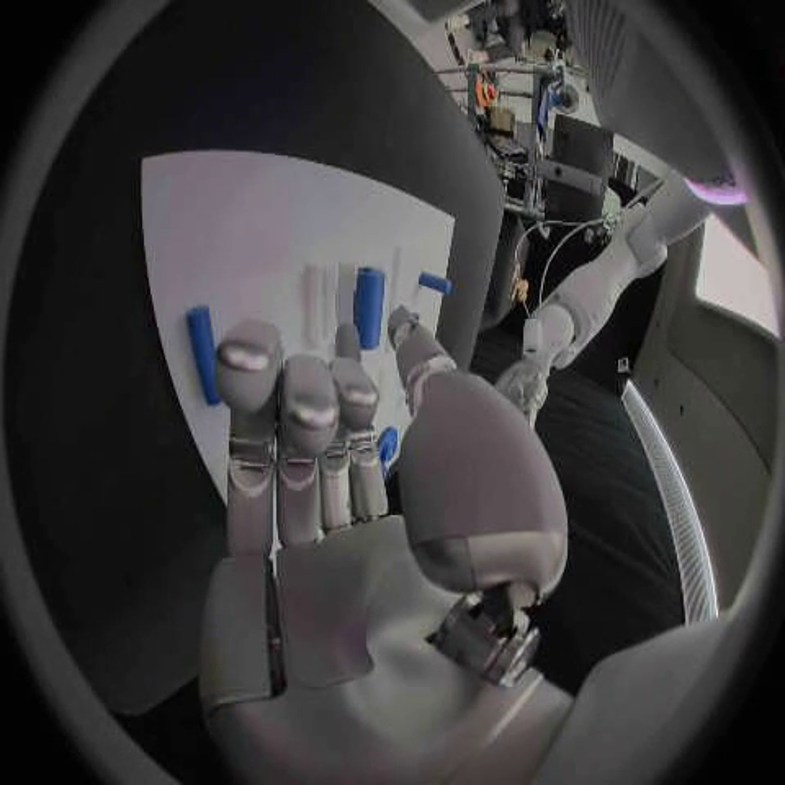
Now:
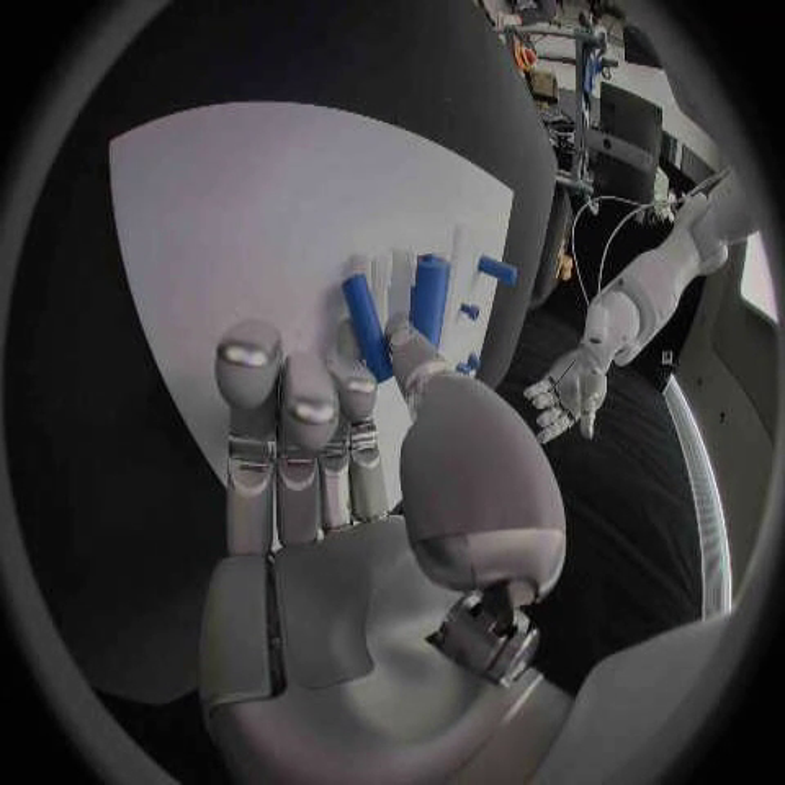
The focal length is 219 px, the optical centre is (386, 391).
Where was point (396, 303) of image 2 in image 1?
[344, 308]
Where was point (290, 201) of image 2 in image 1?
[265, 224]
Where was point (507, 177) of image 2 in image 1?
[449, 207]
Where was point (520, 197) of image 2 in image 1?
[461, 223]
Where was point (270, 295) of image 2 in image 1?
[247, 291]
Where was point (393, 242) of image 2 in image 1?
[340, 257]
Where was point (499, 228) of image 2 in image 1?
[440, 250]
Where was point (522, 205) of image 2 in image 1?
[464, 230]
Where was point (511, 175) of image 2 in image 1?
[452, 205]
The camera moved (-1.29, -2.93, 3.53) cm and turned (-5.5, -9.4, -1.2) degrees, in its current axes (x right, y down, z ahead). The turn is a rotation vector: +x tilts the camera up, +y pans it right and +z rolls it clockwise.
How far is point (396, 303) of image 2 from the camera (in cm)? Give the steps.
In image 1: (344, 308)
Lens distortion: too large to triangulate
Estimated depth ~ 16.2 cm
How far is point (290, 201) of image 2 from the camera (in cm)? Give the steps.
In image 1: (265, 224)
Lens distortion: too large to triangulate
Estimated depth ~ 8.3 cm
